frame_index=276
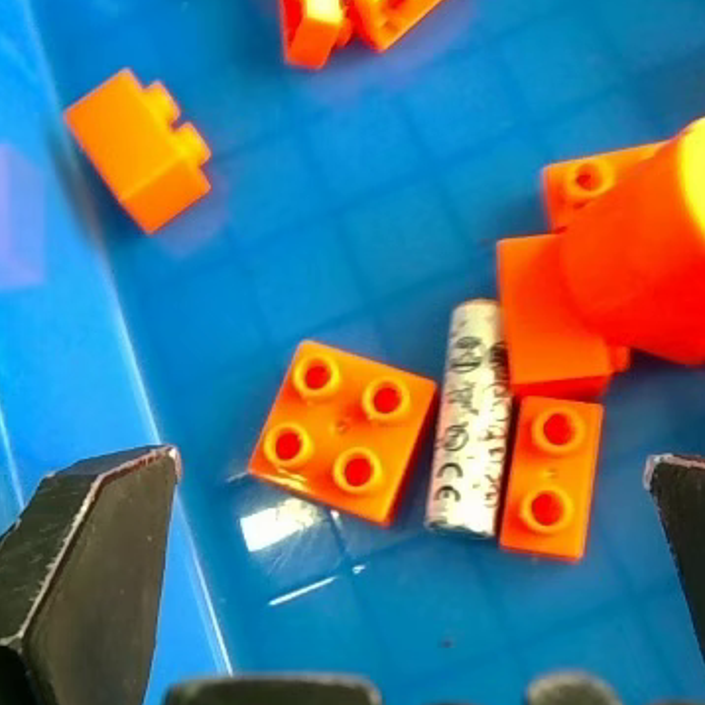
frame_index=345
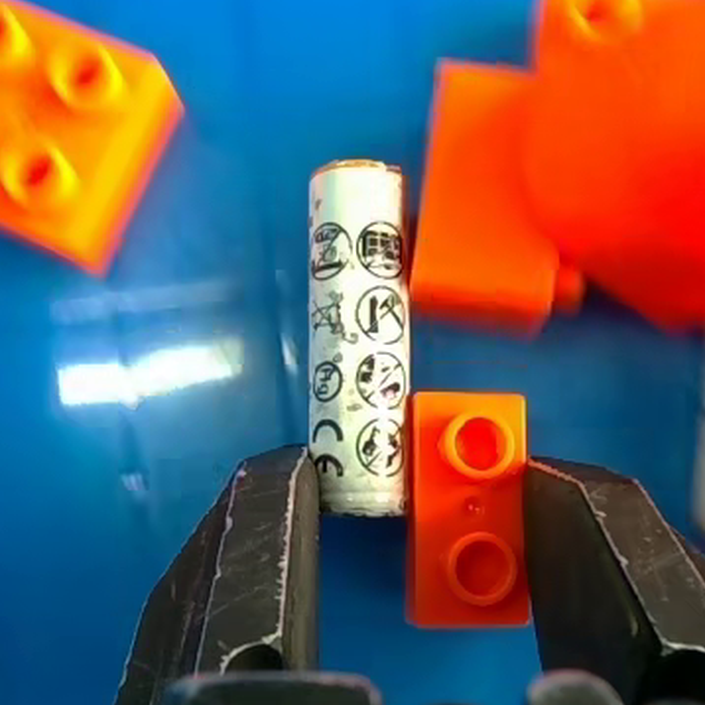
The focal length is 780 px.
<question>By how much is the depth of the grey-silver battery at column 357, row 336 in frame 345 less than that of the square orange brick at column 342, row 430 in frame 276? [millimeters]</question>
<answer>49 millimeters</answer>
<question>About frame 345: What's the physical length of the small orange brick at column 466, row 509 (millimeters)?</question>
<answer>32 millimeters</answer>
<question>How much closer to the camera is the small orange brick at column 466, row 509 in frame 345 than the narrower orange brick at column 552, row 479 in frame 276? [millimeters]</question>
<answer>41 millimeters</answer>
